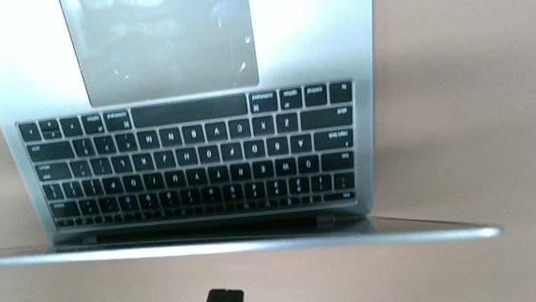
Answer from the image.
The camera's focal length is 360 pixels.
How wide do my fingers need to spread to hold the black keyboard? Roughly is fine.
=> 4 inches
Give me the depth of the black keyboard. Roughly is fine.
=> 12 inches
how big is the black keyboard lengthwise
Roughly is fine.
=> 11 inches
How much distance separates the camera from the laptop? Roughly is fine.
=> 11 inches
